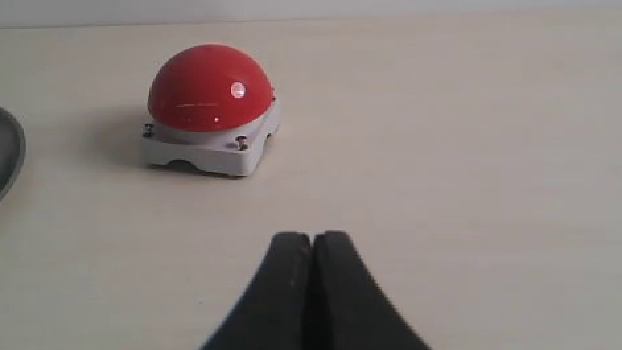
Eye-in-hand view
How much is the width of the red button?
Answer:
0.085 meters.
Please tell me the depth of the red button as seen from the camera.
Answer:
0.444 meters.
